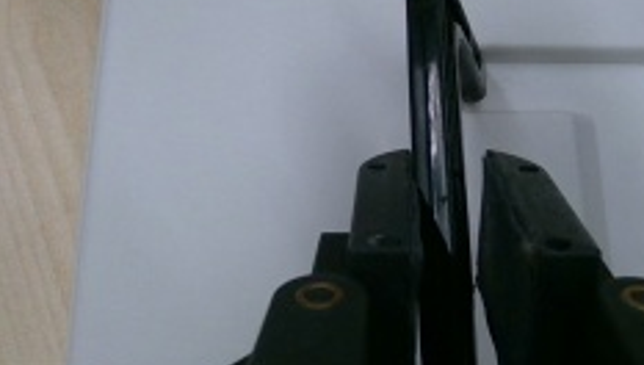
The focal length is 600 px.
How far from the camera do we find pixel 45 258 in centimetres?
16.1

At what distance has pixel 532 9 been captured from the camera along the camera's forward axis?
0.140 m

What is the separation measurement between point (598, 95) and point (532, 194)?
0.069m

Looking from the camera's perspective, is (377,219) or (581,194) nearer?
(377,219)

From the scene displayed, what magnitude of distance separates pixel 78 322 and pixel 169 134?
0.141 feet

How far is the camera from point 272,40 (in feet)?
0.461

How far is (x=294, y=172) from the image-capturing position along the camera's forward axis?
0.134 metres

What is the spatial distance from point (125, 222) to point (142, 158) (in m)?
0.014

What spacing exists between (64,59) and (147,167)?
0.058 metres

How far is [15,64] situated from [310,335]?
0.144 metres

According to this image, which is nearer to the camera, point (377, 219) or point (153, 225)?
point (377, 219)

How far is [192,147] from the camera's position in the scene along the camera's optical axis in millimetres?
136

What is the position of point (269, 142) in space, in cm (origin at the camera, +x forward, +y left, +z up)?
(13.6, 1.1, 0.9)

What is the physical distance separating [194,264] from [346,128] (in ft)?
0.144

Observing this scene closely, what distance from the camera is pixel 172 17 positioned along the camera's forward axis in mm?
143

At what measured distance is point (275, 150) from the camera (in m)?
0.135

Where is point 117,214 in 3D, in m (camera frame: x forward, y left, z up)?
(0.134, 0.043, -0.007)

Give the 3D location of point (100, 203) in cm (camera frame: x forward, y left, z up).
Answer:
(13.4, 4.7, -0.4)

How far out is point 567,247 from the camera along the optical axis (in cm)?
7.4

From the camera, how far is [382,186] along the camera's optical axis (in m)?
0.090
